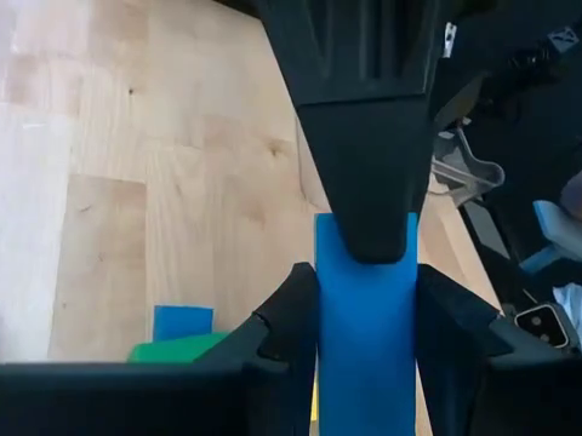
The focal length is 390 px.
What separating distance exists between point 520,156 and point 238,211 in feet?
7.189

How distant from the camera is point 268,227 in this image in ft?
1.079

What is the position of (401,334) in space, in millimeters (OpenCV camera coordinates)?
(26, 28, 91)

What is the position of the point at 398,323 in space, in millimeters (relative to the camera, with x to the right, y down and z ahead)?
(26, 25, 91)

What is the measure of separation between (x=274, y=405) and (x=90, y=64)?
35.3 centimetres

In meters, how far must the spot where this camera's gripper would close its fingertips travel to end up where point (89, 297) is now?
0.188

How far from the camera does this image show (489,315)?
0.071 m

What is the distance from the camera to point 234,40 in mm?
449

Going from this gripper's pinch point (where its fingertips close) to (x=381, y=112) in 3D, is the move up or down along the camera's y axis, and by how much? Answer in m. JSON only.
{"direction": "up", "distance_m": 0.042}

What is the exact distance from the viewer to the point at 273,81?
1.455 feet

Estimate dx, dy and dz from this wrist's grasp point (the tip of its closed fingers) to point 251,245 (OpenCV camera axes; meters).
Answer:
(-0.049, 0.001, 0.203)

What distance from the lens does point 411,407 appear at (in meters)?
0.090

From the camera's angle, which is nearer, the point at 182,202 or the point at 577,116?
the point at 182,202

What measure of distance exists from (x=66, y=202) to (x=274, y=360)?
246 millimetres

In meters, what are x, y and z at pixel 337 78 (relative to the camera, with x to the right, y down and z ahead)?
(0.010, -0.030, 0.083)

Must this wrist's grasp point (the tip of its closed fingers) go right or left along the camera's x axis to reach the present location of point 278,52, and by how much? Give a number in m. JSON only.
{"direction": "left", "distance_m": 0.022}

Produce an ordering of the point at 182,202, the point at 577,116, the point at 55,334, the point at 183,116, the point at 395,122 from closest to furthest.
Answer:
the point at 395,122, the point at 55,334, the point at 182,202, the point at 183,116, the point at 577,116

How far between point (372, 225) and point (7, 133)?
0.277m

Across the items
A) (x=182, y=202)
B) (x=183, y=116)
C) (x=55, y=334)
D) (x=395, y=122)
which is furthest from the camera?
(x=183, y=116)

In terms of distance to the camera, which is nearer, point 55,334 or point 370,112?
point 370,112

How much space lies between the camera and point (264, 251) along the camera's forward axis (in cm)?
31.4

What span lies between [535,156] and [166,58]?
2.174m

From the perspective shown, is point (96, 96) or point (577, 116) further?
point (577, 116)

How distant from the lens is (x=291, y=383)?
0.064 meters

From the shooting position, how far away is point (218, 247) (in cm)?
29.5

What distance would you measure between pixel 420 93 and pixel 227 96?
0.339 m

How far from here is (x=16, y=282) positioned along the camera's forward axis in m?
0.224
